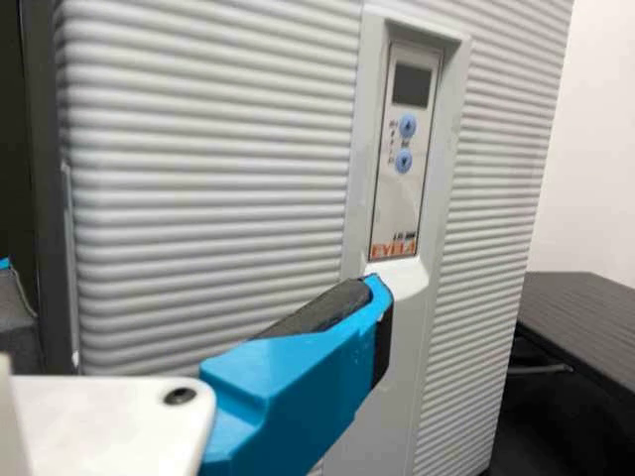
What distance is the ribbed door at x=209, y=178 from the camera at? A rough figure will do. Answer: 19 cm
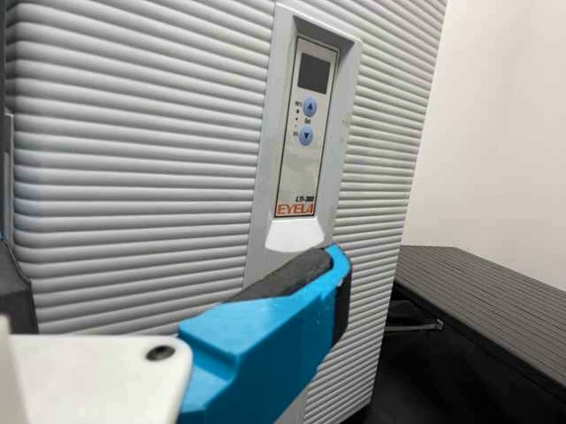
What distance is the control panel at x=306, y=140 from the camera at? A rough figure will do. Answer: 26 cm
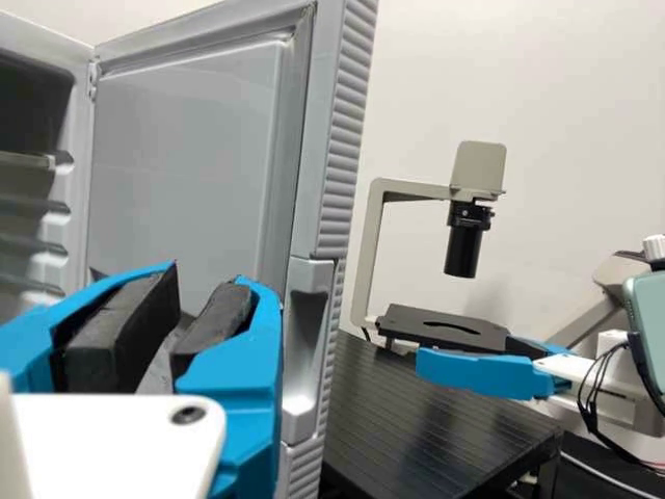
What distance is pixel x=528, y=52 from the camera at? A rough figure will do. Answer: 84 cm
